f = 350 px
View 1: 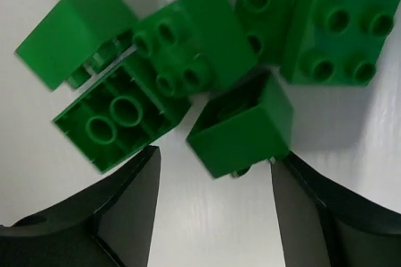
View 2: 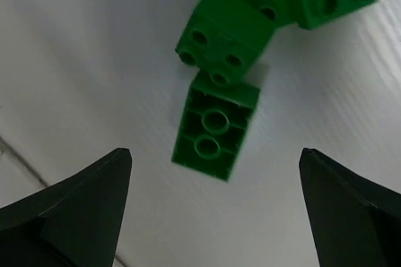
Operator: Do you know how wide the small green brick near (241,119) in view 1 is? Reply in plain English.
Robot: The breadth of the small green brick near (241,119) in view 1 is about 40 mm.
